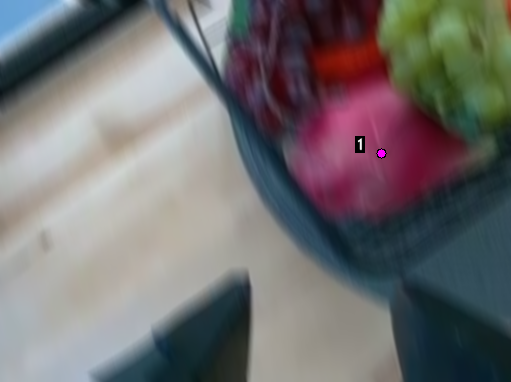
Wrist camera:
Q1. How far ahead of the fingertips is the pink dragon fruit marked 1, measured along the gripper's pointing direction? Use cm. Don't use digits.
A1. seventeen centimetres

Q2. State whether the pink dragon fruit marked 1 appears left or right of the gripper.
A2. right

